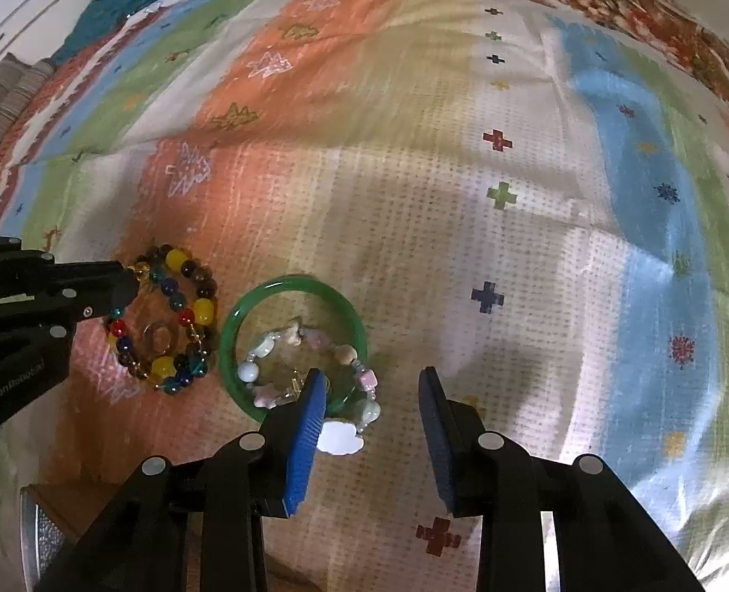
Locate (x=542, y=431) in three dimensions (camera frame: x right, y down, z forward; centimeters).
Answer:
(8.2, 6.3, 13.2)

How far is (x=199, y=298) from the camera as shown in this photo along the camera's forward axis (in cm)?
16.5

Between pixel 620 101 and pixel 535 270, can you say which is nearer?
pixel 535 270

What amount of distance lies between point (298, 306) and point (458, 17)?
1.112 ft

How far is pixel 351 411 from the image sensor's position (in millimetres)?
141

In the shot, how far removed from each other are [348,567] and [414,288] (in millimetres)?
142

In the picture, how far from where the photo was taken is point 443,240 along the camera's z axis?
0.550ft

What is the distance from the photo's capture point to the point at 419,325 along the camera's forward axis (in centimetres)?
15.6

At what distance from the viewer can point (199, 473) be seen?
6.9cm

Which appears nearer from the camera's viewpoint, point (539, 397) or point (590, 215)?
point (539, 397)

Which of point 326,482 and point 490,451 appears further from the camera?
point 326,482

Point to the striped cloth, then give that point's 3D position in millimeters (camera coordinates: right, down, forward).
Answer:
(488, 216), at (65, -43, 167)

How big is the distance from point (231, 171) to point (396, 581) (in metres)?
0.24

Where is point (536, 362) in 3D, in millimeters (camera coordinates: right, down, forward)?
(82, 32, 143)

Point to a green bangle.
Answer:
[291,346]

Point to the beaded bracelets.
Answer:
(171, 319)

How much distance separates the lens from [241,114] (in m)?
0.22

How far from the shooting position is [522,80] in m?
0.21

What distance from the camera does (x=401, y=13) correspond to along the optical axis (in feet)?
0.85

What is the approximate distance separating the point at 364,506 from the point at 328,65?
30.2 centimetres
